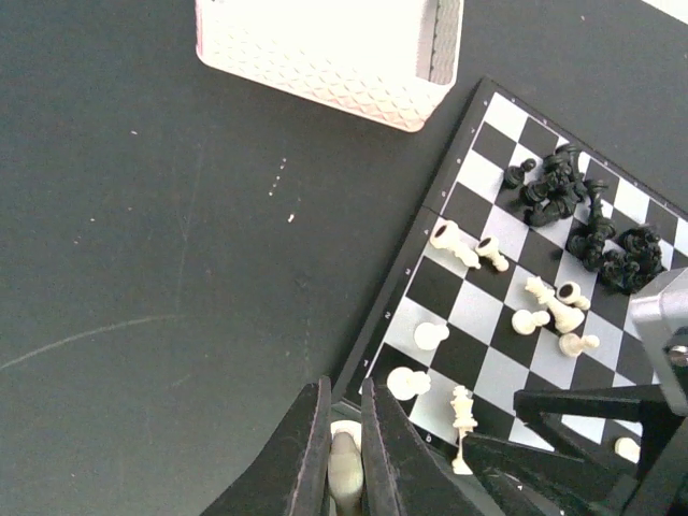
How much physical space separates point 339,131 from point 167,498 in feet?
0.797

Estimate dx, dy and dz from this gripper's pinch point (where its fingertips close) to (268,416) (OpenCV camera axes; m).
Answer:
(-0.043, 0.052, 0.135)

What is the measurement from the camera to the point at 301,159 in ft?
0.929

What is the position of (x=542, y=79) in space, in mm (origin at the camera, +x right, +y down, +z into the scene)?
(177, -164, 377)

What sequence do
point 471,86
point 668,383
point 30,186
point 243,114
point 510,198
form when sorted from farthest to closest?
1. point 471,86
2. point 510,198
3. point 243,114
4. point 30,186
5. point 668,383

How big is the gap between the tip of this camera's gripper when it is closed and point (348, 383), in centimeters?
14.2

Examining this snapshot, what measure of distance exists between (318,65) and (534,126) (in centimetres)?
18.1

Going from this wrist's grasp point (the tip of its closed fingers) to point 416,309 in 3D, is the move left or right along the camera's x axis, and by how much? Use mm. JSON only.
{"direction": "right", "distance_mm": 42}

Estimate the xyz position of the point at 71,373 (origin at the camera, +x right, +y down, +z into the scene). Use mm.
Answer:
(-138, 57, 210)

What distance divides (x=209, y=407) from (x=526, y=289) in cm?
21.2

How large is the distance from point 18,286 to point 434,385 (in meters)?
0.231

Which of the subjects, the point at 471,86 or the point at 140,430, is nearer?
the point at 140,430

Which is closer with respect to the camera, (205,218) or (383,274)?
(205,218)

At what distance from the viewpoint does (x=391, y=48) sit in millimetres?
333

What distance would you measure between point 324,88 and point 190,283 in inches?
6.18

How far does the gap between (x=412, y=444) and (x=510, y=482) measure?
0.156 m

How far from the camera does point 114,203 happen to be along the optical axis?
0.241 m

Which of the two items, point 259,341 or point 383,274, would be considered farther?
point 383,274

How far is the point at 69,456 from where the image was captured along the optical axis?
200 millimetres

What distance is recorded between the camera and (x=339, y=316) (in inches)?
10.17

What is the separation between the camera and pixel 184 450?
214mm

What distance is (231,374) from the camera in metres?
0.231

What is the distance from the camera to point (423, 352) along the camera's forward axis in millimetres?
250

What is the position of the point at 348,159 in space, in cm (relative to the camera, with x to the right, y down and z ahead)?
(0.2, -7.0, 29.4)

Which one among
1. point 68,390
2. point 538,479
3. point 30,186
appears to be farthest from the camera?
point 30,186

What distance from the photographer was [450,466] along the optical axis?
236mm

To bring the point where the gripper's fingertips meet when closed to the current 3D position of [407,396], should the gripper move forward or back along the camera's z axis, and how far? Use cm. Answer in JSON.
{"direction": "forward", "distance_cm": 13.9}
